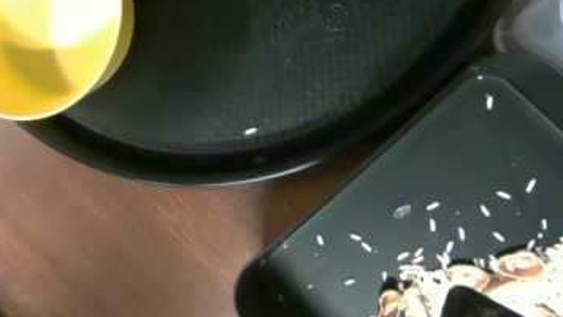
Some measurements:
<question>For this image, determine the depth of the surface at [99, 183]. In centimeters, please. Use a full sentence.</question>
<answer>From the lens, the surface at [99, 183] is about 31.4 cm away.</answer>
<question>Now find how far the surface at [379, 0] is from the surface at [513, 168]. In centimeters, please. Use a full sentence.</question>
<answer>The distance from the surface at [513, 168] to the surface at [379, 0] is 10.8 cm.</answer>
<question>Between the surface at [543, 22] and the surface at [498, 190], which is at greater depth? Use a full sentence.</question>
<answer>Of the surface at [543, 22] and the surface at [498, 190], the camera is farther from the surface at [498, 190].</answer>
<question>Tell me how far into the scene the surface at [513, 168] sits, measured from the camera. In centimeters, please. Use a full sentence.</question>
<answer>From the lens, the surface at [513, 168] is about 28.3 cm away.</answer>
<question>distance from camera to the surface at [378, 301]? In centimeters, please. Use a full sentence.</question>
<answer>Relative to the camera, the surface at [378, 301] sits at a depth of 30.0 cm.</answer>
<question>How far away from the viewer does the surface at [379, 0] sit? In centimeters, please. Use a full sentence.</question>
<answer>The camera is separated from the surface at [379, 0] by 27.8 cm.</answer>
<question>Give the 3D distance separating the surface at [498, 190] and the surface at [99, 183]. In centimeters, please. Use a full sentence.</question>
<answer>The estimated distance from the surface at [99, 183] to the surface at [498, 190] is 22.5 cm.</answer>
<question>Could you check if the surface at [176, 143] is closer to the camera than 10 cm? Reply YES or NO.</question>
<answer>NO</answer>
